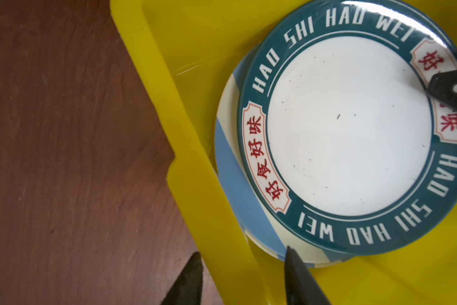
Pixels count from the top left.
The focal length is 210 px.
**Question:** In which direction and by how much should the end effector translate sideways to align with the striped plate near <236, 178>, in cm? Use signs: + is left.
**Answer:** 0.6

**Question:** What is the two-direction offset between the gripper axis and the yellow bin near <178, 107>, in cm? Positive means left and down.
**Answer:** 2.9, -5.8

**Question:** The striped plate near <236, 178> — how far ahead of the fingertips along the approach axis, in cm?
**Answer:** 7.6

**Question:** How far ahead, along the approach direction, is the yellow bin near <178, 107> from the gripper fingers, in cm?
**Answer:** 2.7

